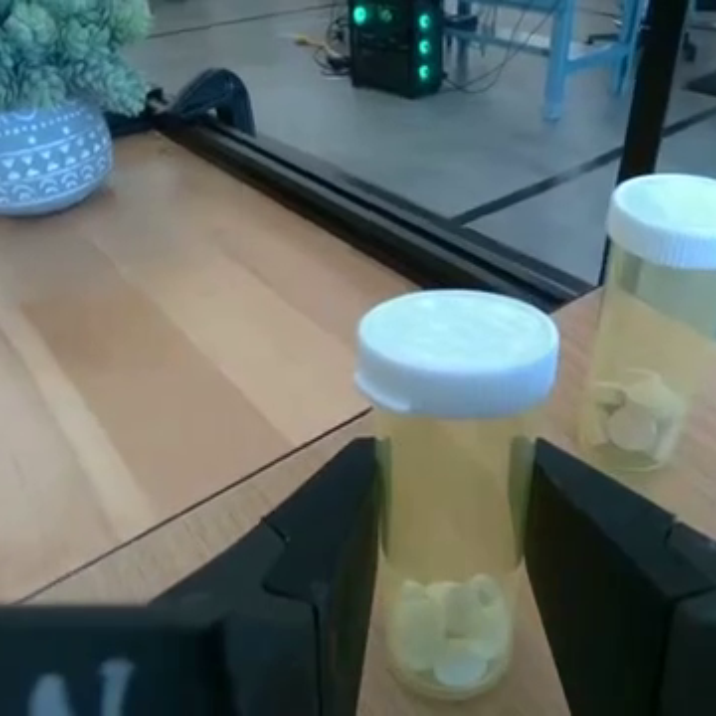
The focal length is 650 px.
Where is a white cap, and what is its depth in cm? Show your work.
Location: (456, 347)
Edge pixels: (358, 355), (557, 355)
Size in pixels = 557 − 358 = 199 px
True size ≈ 2.4 cm
Depth = focal length × true size / size in pixels = 650 × 2.4 / 199 = 7.8 cm
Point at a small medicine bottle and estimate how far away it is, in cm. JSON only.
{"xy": [687, 219], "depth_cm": 11.1}
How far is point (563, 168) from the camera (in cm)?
260.3
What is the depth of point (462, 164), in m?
2.69
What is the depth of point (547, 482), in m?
0.09
